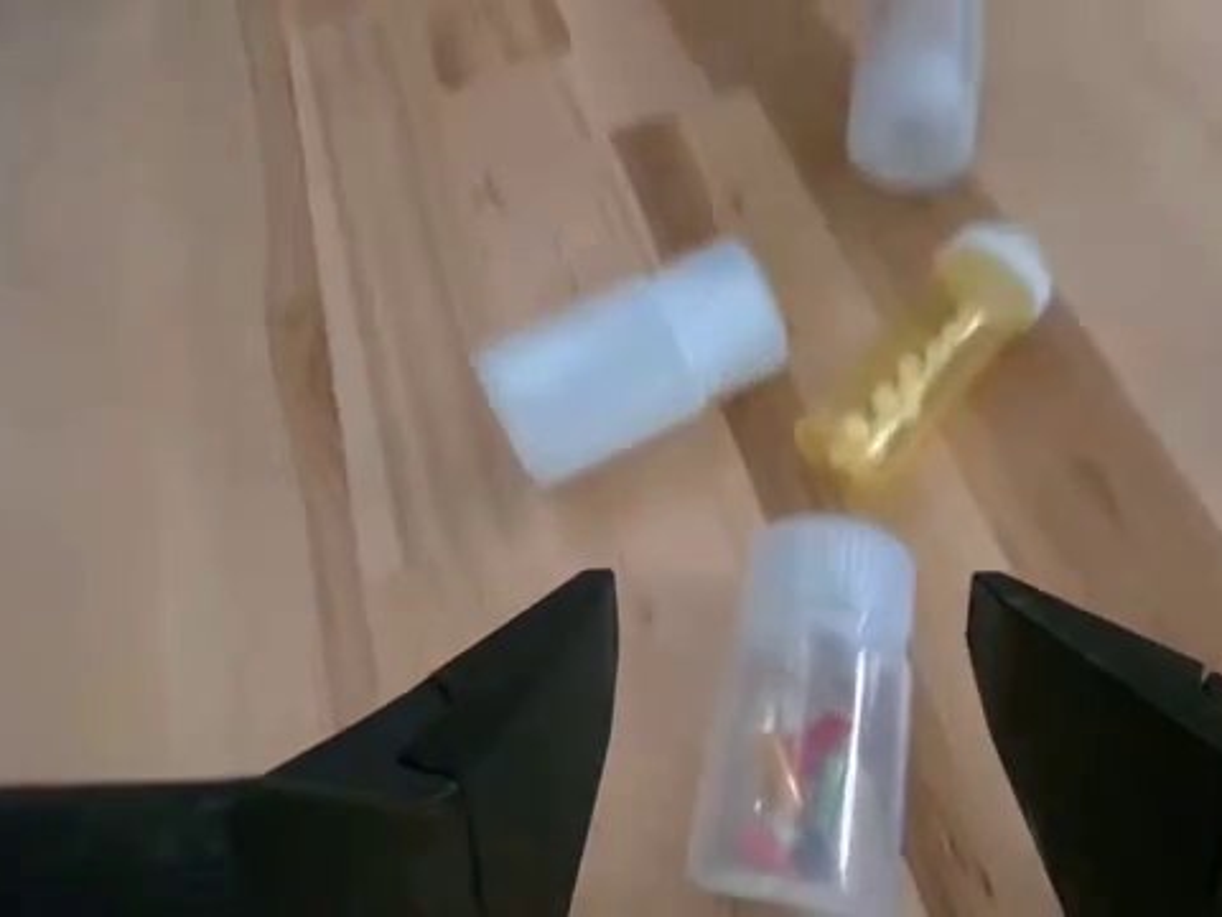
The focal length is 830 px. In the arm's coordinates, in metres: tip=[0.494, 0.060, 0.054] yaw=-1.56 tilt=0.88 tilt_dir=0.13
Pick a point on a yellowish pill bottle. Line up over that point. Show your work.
Yellowish pill bottle: pixel (920, 368)
Going straight down, the gripper lands at: (812, 660)
Gap right in the picture: about 0.026 m
Gap up in the picture: about 0.071 m
Picture right, in the arm's axes = (cos(yaw), sin(yaw)) = (cos(-1.56), sin(-1.56)) = (0.011, -1.000)
Picture up, in the arm's axes = (-sin(yaw), cos(yaw)) = (1.000, 0.011)
Move = gap right * picture right + gap up * picture up = 0.026 * (0.011, -1.000) + 0.071 * (1.000, 0.011) = (0.071, -0.025) m
Target = tip + move = (0.494, 0.060) + (0.071, -0.025) = (0.565, 0.035) m
Distance to move = sqrt(0.071^2 + (-0.025)^2) = 0.075 m
Lined up already (within 0.02 m)? 0.075 >= 0.02, so no
